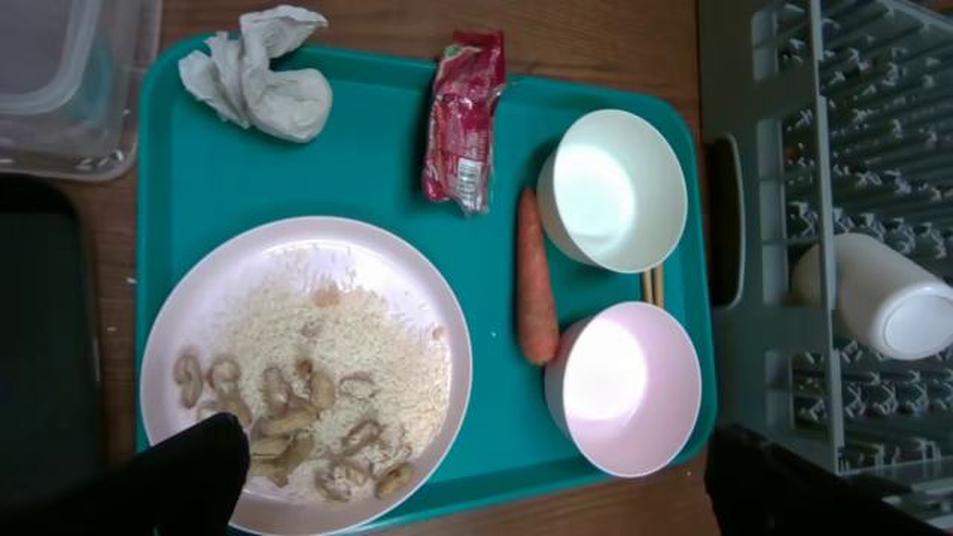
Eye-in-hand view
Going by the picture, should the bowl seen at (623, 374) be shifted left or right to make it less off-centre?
Left.
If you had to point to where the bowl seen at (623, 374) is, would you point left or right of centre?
Right.
